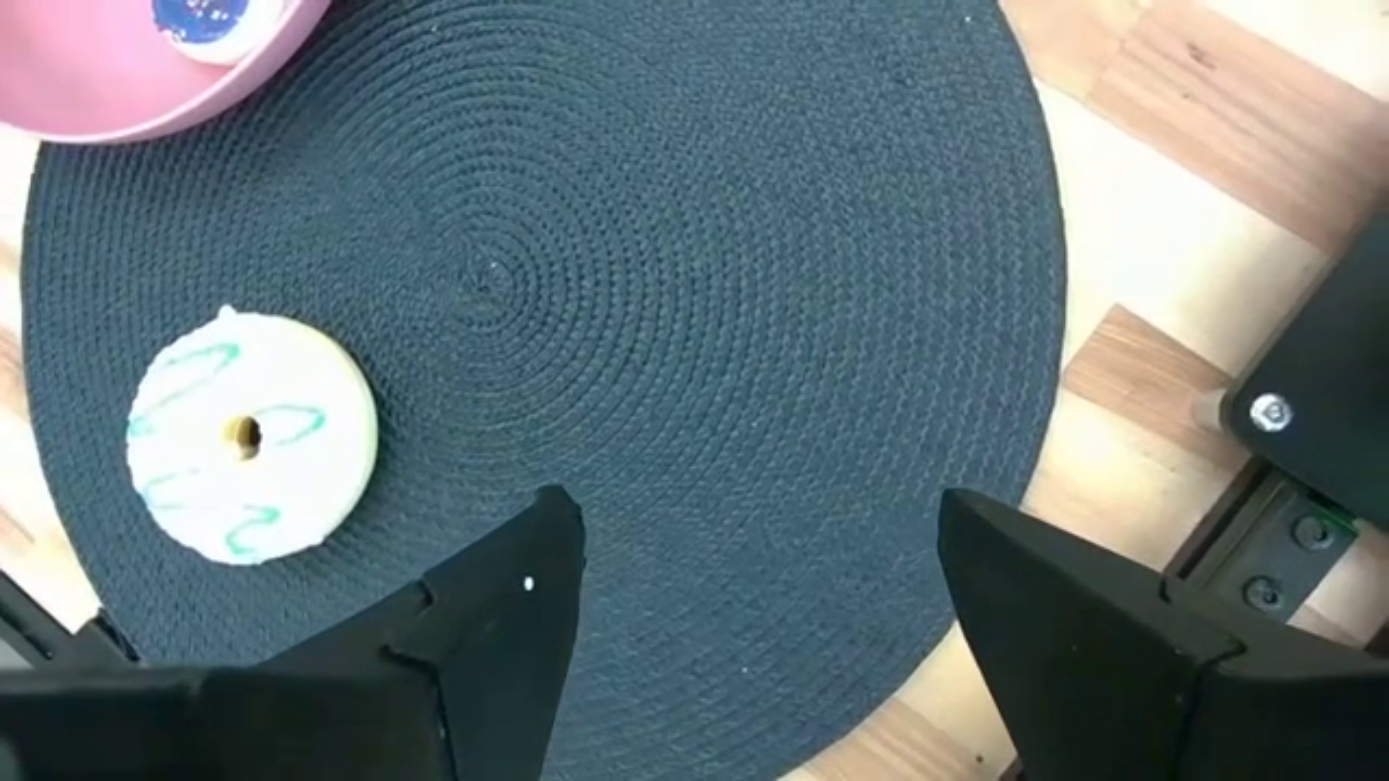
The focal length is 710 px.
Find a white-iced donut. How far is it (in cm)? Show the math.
Pixel: (252, 411)
Edge pixels: (195, 549), (307, 326)
Size in the image = √((307 − 195)² + (549 − 326)²) = 250 px
Actual size ≈ 8.2 cm
Depth = focal length × actual size ÷ size in the image = 710 × 8.2 ÷ 250 = 23.3 cm
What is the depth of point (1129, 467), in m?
0.21
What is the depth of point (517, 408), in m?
0.24
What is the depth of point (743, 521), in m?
0.23
